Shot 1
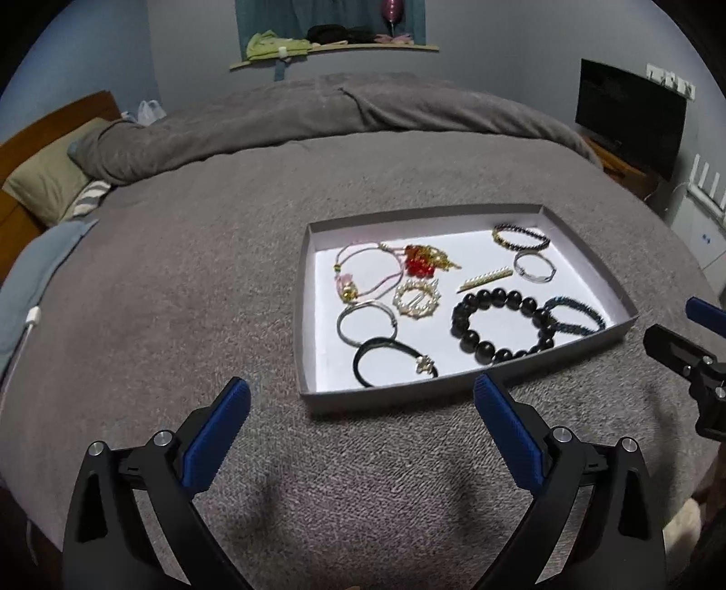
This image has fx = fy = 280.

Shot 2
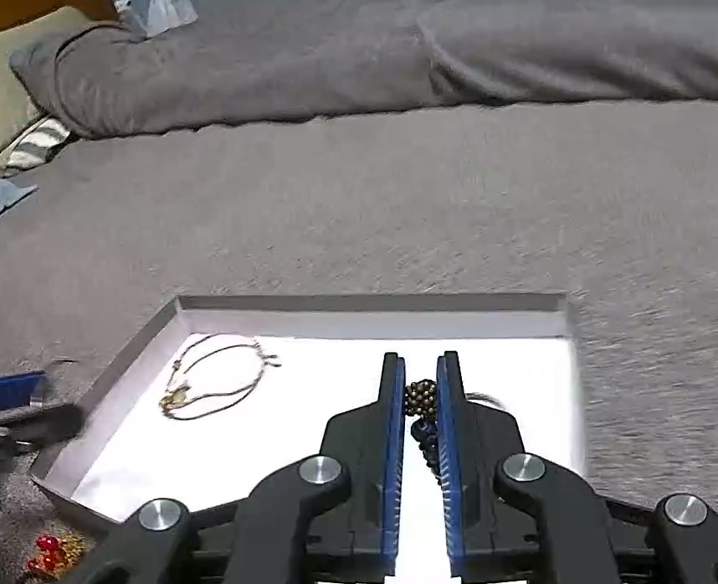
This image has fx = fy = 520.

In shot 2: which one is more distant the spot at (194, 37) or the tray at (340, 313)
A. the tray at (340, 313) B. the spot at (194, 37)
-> B.
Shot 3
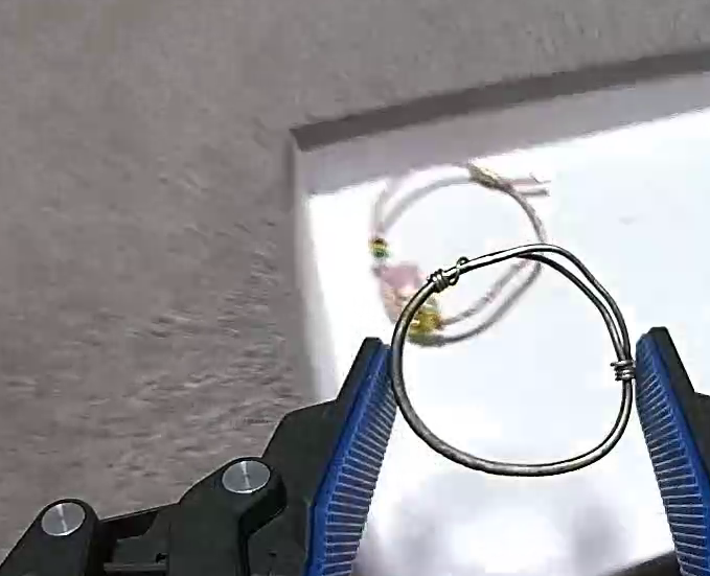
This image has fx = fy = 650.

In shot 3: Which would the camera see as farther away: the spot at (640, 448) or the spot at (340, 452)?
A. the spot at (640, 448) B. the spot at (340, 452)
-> A.
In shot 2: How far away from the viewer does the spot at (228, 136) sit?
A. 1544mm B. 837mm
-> B.
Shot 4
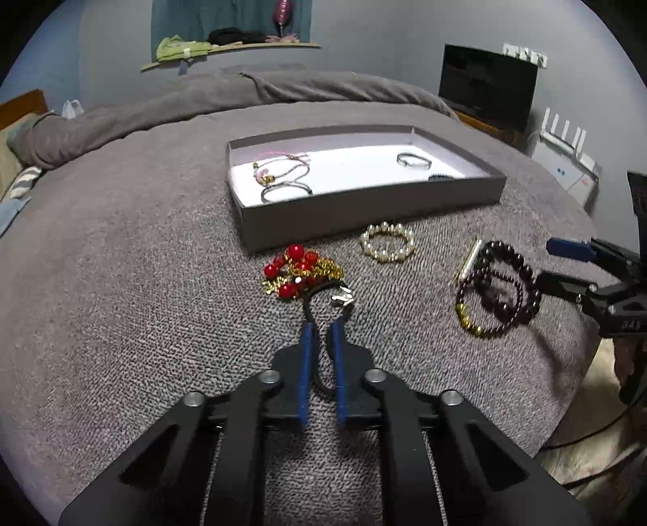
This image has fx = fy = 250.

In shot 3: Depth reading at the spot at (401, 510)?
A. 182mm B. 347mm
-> A.
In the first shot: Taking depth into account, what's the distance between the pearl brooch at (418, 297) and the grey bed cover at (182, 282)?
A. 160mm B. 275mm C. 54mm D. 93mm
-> B.
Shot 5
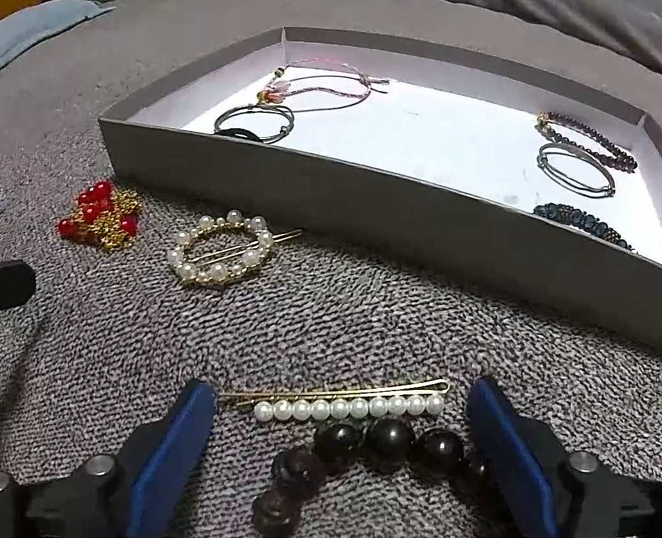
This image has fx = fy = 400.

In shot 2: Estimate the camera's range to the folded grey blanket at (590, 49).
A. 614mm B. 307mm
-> A.
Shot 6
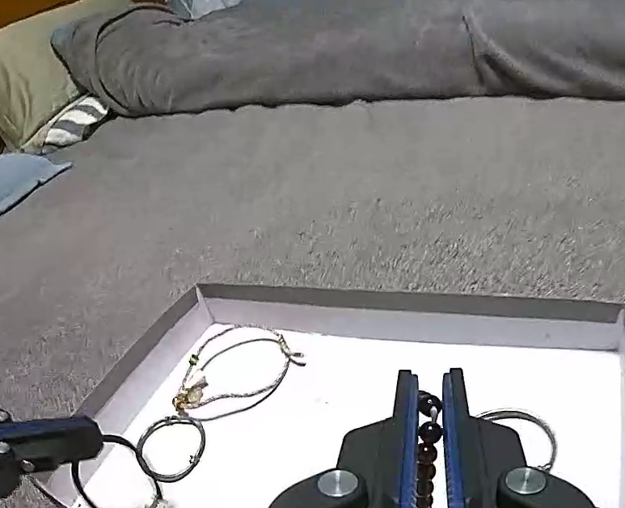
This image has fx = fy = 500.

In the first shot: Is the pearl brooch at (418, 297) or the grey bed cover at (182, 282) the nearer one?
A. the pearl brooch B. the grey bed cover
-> A.
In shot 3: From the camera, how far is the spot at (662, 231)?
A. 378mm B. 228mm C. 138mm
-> B.
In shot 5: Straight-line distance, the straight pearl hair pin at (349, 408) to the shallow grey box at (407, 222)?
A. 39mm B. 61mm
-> B.
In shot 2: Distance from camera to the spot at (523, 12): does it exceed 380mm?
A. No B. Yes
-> B.
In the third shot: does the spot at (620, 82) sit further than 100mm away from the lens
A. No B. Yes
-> B.
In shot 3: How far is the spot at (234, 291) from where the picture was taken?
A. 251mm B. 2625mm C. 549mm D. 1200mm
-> A.
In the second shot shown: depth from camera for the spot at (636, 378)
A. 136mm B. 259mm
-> B.
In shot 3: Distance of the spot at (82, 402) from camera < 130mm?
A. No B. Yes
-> A.
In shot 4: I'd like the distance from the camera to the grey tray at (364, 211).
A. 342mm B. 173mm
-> B.
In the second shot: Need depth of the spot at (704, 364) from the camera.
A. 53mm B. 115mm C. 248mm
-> C.
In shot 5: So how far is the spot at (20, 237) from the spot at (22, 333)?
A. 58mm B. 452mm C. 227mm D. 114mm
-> A.
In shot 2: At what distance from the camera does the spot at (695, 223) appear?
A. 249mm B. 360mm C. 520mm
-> B.
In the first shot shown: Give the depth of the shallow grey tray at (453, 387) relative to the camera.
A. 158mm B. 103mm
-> A.
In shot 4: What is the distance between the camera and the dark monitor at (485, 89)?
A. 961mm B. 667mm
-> A.
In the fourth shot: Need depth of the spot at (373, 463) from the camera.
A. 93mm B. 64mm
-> A.
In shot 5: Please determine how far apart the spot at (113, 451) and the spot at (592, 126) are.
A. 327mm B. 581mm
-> A.
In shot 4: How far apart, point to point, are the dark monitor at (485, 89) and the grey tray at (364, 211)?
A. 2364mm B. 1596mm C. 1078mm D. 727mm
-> B.
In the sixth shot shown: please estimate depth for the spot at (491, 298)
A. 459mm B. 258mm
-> B.
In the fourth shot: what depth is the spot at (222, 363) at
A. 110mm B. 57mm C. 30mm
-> A.
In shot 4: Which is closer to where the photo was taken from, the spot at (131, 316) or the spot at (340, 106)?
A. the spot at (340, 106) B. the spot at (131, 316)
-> B.
